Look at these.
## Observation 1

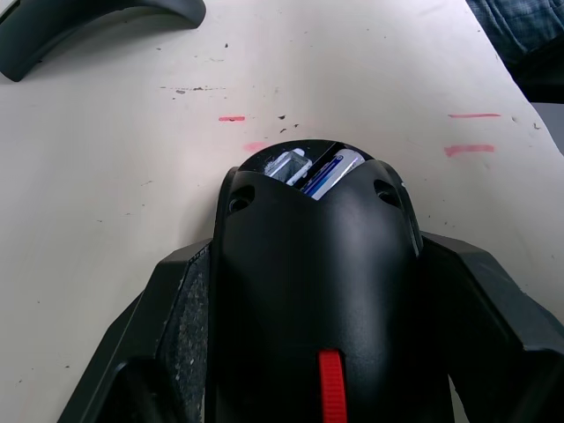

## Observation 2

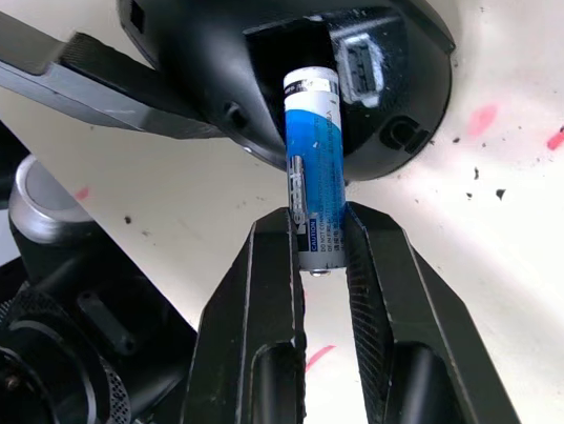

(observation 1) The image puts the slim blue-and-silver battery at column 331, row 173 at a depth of 10.1 cm.
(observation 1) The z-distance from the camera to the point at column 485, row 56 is 17.4 cm.
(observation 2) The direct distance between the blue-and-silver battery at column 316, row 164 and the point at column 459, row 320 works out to 4.5 cm.
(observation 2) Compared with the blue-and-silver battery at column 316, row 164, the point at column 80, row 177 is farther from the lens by 7.5 cm.
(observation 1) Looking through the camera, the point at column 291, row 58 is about 17.1 cm away.
